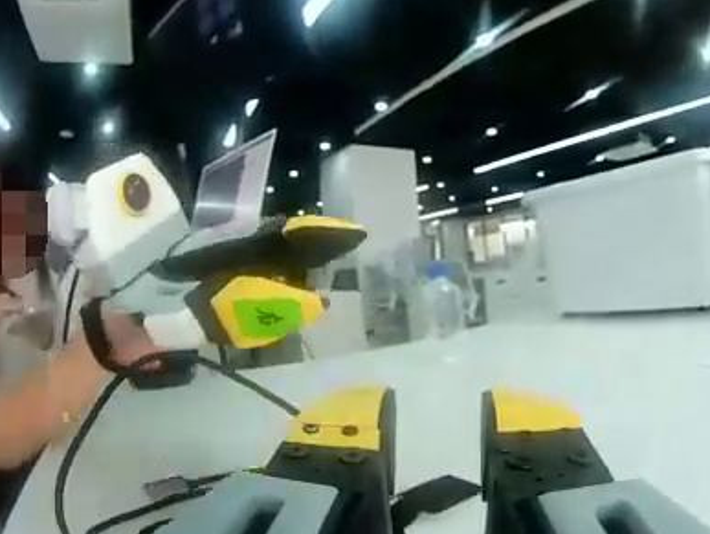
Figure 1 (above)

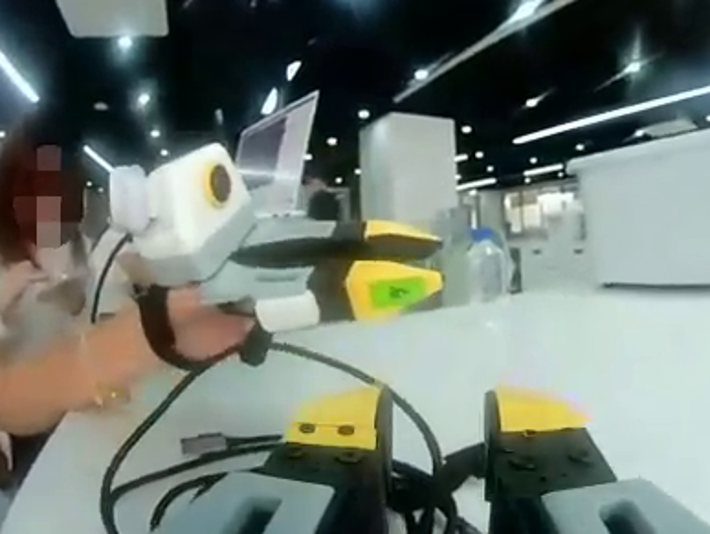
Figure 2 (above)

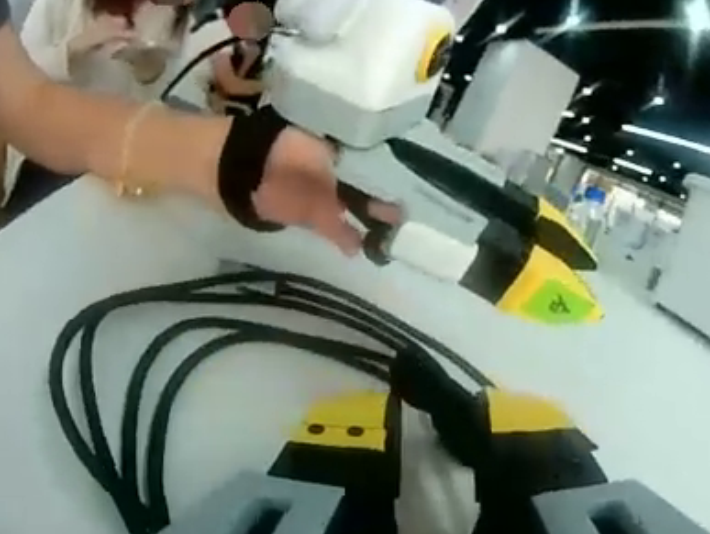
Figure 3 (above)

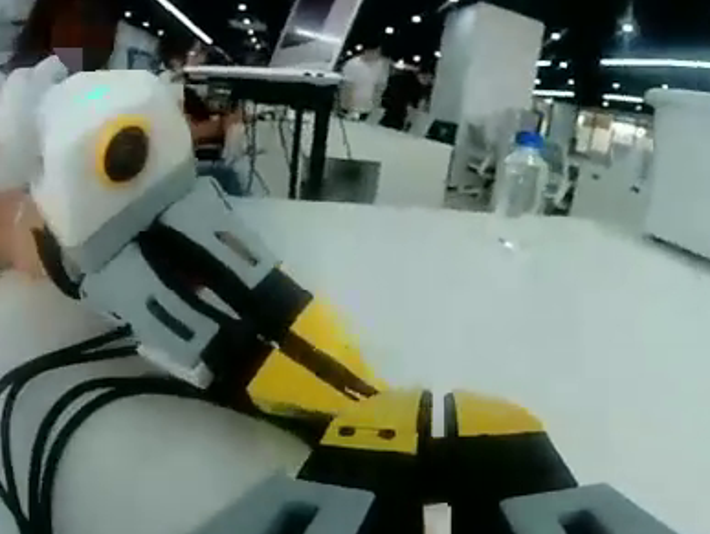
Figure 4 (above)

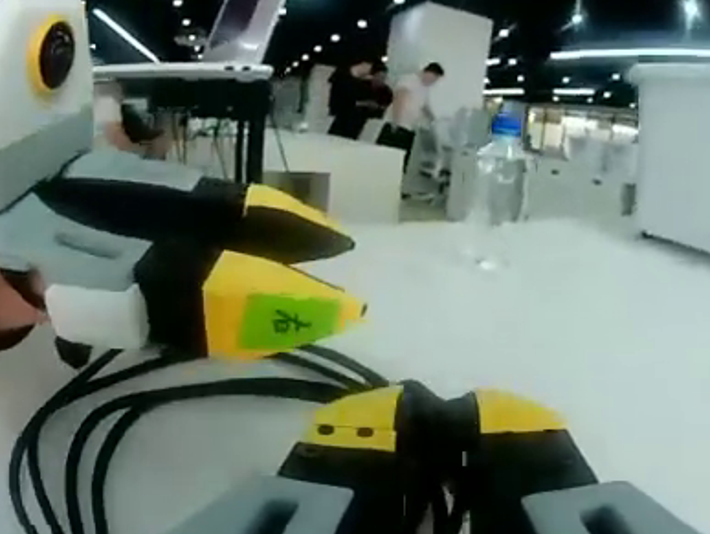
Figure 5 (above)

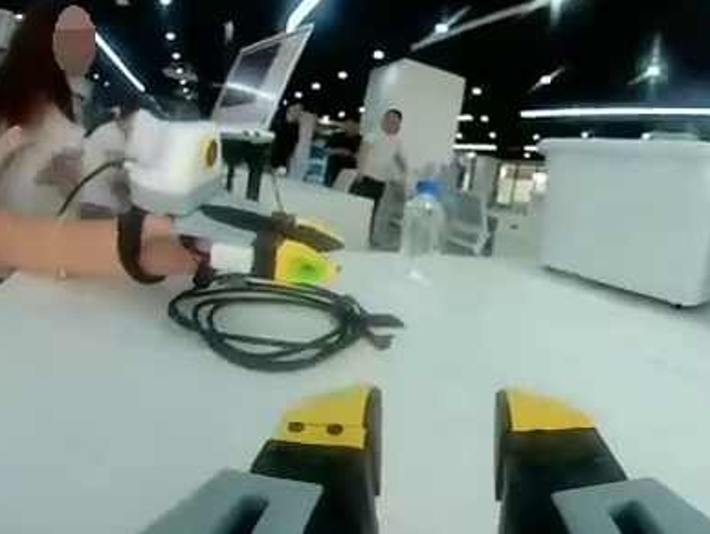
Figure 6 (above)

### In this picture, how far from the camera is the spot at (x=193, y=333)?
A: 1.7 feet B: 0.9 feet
B

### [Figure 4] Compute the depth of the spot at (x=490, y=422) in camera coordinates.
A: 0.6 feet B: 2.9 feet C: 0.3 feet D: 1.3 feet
C

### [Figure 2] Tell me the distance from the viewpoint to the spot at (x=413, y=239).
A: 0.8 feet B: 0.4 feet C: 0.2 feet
A

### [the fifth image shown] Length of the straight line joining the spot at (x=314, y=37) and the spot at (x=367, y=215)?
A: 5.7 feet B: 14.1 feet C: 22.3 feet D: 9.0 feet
B

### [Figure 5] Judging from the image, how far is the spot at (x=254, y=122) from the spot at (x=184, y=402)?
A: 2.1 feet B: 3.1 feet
A

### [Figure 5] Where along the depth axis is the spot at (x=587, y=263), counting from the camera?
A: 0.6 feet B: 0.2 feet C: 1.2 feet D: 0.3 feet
C

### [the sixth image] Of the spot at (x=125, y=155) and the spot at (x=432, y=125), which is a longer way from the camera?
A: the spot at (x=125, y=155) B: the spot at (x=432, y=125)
B

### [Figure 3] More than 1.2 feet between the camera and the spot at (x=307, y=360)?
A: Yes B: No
B

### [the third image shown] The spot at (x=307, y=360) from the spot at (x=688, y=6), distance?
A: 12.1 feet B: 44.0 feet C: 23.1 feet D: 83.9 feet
A

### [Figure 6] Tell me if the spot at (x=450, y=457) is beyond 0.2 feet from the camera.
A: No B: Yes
B

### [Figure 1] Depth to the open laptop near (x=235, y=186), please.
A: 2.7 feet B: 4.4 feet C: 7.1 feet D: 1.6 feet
A

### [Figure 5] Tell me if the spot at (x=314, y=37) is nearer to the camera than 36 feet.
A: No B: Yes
B

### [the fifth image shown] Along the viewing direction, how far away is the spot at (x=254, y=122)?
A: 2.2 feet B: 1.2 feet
A

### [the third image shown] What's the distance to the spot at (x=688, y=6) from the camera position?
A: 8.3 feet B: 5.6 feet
B

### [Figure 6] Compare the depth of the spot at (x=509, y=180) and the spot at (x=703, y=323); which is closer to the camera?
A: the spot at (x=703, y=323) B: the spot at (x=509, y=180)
A

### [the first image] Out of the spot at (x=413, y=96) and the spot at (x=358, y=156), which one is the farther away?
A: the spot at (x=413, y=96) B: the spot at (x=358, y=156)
B

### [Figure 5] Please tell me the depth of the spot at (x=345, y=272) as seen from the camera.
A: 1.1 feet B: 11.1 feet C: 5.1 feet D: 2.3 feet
A

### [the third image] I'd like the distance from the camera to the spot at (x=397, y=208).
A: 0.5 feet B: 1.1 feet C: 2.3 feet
A

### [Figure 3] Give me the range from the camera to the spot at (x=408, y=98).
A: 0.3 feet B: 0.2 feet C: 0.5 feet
C

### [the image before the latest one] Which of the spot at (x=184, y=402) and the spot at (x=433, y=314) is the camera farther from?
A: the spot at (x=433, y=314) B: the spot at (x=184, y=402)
A

